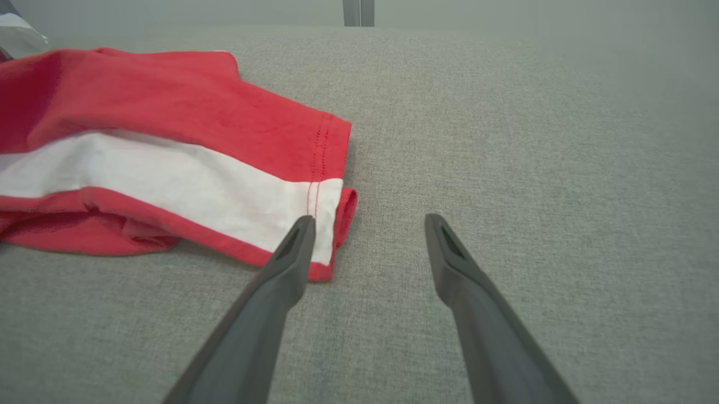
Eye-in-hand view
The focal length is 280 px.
What's the depth of pixel (560, 316) in this frame? Round it.
12 cm
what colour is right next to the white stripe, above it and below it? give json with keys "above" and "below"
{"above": "red", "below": "red"}
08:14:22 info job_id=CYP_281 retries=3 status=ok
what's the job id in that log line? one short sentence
the job id is CYP_281.
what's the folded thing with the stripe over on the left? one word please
garment
Who's farther from the camera here, the spot located at (323, 185) or pixel (648, 58)?
pixel (648, 58)
Please compute the straight-line distance between pixel (648, 58) and the spot located at (323, 185). Round it.
40 cm
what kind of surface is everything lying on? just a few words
grey woven fabric
